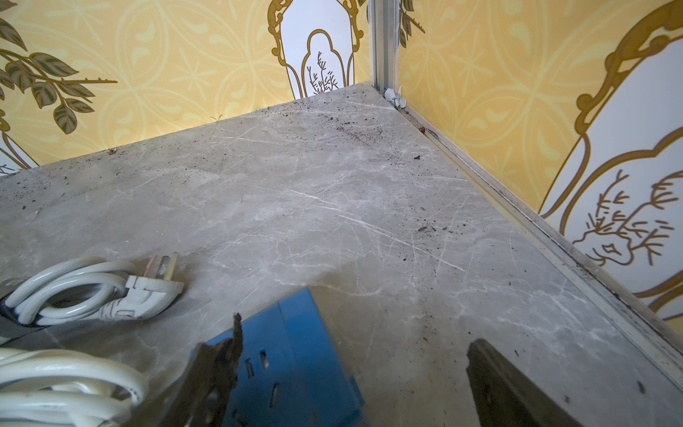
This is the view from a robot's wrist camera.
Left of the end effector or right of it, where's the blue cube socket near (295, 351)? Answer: left
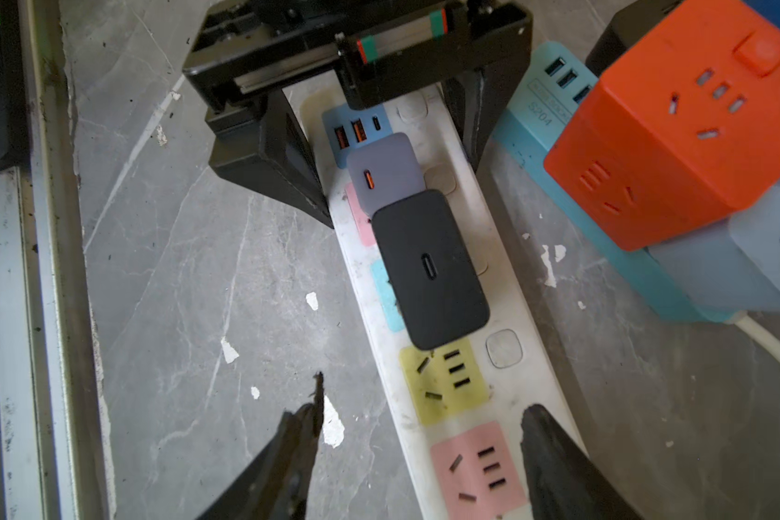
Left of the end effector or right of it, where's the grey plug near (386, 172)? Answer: left
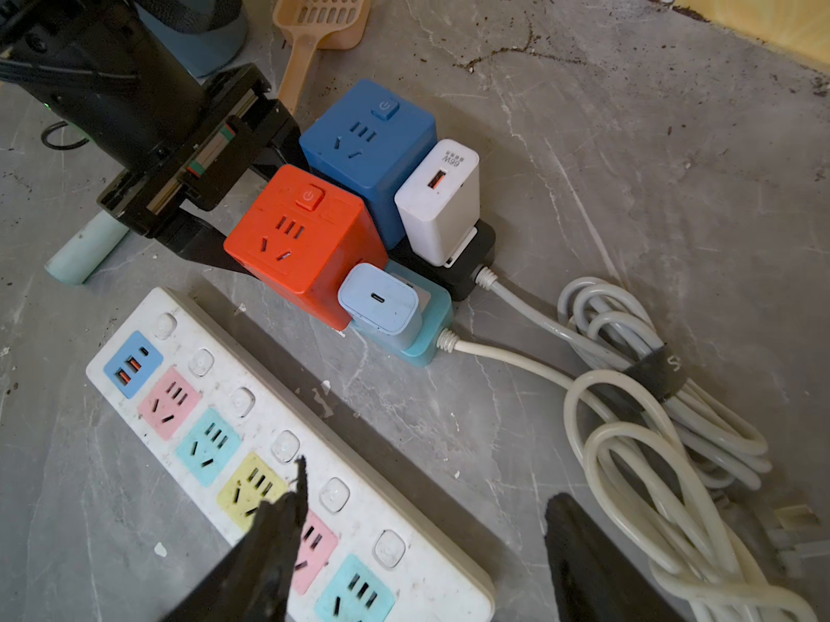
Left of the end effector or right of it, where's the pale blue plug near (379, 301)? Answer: left
